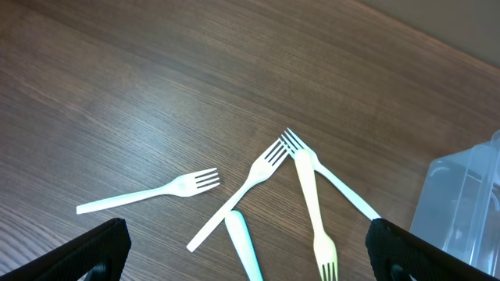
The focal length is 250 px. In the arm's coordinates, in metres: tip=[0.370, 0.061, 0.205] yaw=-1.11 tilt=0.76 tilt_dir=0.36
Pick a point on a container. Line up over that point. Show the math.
Container: pixel (455, 222)
Spot straight below the gripper: (232, 222)
Offset right in the picture ≈ 0.231 m
Offset up in the picture ≈ 0.000 m
Picture right, in the arm's axes = (cos(yaw), sin(yaw)) = (cos(-1.11), sin(-1.11)) = (0.445, -0.896)
Picture up, in the arm's axes = (-sin(yaw), cos(yaw)) = (0.896, 0.445)
Move = offset right · picture right + offset up · picture up = 0.231 · (0.445, -0.896) + 0.000 · (0.896, 0.445) = (0.103, -0.207) m
Goal = tip + move = (0.370, 0.061) + (0.103, -0.207) = (0.473, -0.146) m
Length of the move = √(0.103² + (-0.207)²) = 0.231 m
Already lined up (within 0.02 m)? 0.231 ≥ 0.02, so no
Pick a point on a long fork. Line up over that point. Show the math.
Long fork: pixel (266, 164)
Spot straight below the gripper: (232, 222)
Offset right in the picture ≈ 0.043 m
Offset up in the picture ≈ 0.070 m
Picture right, in the arm's axes = (cos(yaw), sin(yaw)) = (cos(-1.11), sin(-1.11)) = (0.445, -0.896)
Picture up, in the arm's axes = (-sin(yaw), cos(yaw)) = (0.896, 0.445)
Move = offset right · picture right + offset up · picture up = 0.043 · (0.445, -0.896) + 0.070 · (0.896, 0.445) = (0.082, -0.007) m
Goal = tip + move = (0.370, 0.061) + (0.082, -0.007) = (0.452, 0.054) m
Length of the move = √(0.082² + (-0.007)²) = 0.082 m
Already lined up (within 0.02 m)? 0.082 ≥ 0.02, so no
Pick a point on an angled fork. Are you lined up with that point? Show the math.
Angled fork: pixel (188, 186)
Spot straight below the gripper: (232, 222)
Offset right in the picture ≈ -0.053 m
Offset up in the picture ≈ 0.041 m
Picture right, in the arm's axes = (cos(yaw), sin(yaw)) = (cos(-1.11), sin(-1.11)) = (0.445, -0.896)
Picture up, in the arm's axes = (-sin(yaw), cos(yaw)) = (0.896, 0.445)
Move = offset right · picture right + offset up · picture up = -0.053 · (0.445, -0.896) + 0.041 · (0.896, 0.445) = (0.013, 0.066) m
Goal = tip + move = (0.370, 0.061) + (0.013, 0.066) = (0.383, 0.127) m
Length of the move = √(0.013² + 0.066²) = 0.067 m
Lined up (within 0.02 m)? 0.067 ≥ 0.02, so no
